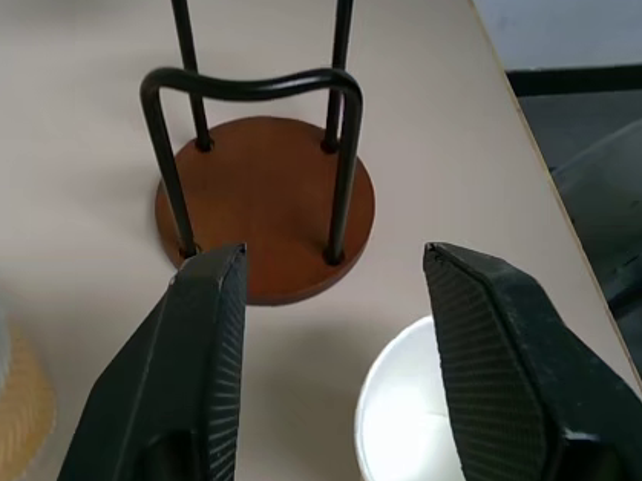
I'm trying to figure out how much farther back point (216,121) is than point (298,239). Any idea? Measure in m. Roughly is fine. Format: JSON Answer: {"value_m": 0.04}
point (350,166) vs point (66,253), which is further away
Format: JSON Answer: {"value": "point (66,253)"}
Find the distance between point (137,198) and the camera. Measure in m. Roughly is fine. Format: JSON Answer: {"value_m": 0.30}
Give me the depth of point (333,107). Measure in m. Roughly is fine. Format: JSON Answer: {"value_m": 0.29}
